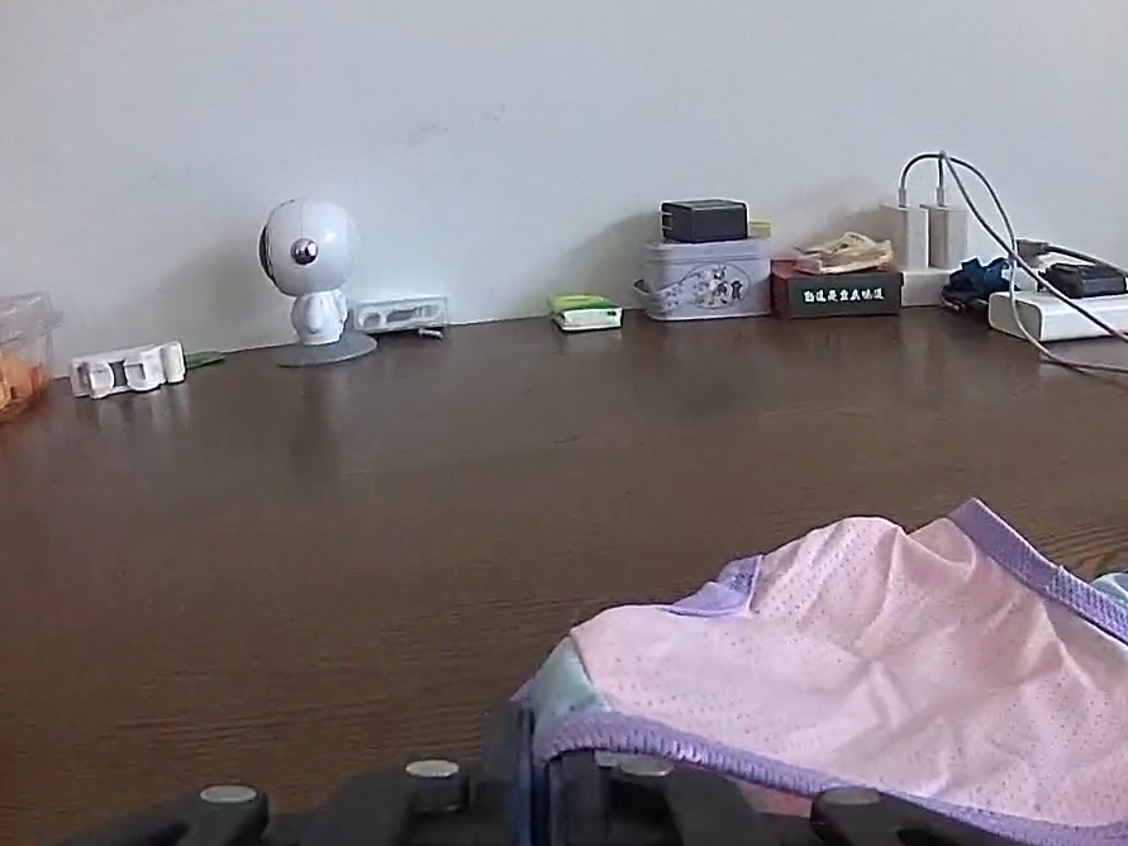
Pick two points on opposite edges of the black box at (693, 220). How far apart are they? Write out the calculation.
Real size ≈ 7.3 cm
Opposite edges: (661, 220), (748, 220)
Size in pixels = 748 - 661 = 87 px
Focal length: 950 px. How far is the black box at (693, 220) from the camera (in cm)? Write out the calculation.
Depth = focal length * real size / size in pixels = 950 * 7.3 / 87 = 79.7 cm
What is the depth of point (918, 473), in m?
0.422
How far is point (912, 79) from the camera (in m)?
0.764
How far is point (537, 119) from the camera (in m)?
0.772
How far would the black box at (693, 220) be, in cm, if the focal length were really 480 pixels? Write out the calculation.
Depth = focal length * real size / size in pixels = 480 * 7.3 / 87 = 40.3 cm
